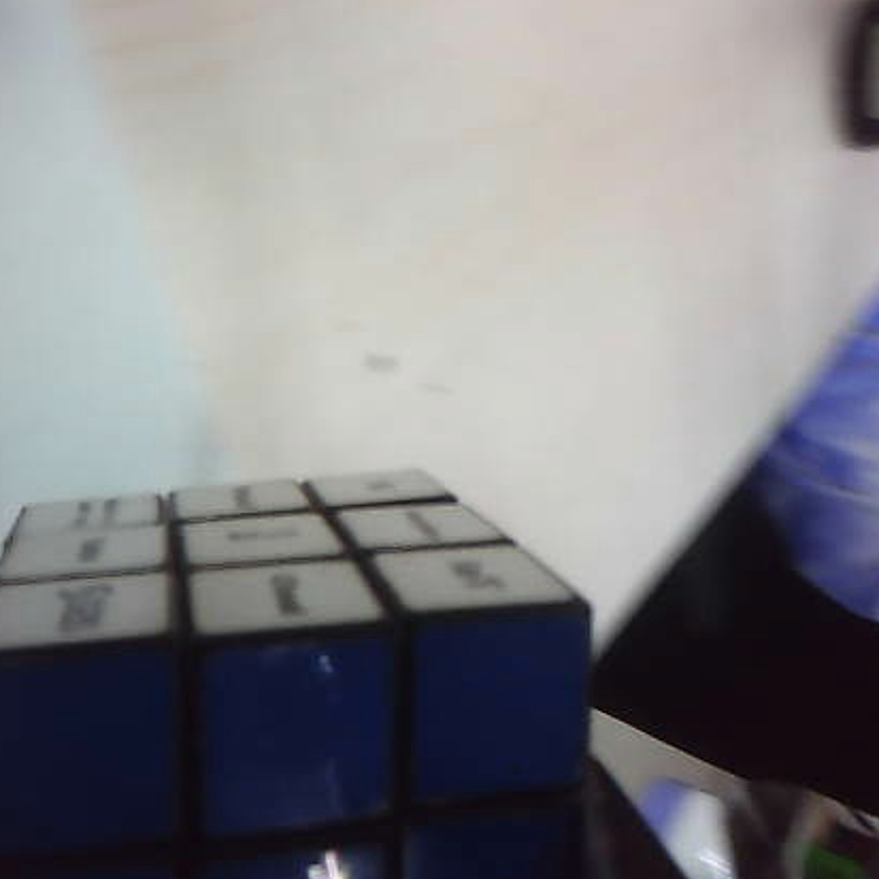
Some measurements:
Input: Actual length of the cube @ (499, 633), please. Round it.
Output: approx. 0.03 m
